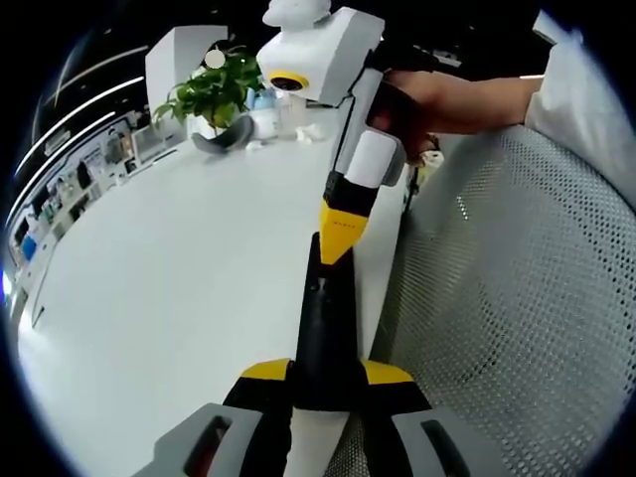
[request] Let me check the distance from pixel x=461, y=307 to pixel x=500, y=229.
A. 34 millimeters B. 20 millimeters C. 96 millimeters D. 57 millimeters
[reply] D
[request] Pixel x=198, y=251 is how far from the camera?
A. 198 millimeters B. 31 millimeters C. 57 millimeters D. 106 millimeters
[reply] A
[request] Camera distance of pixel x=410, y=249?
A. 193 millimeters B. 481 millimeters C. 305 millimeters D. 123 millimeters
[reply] A
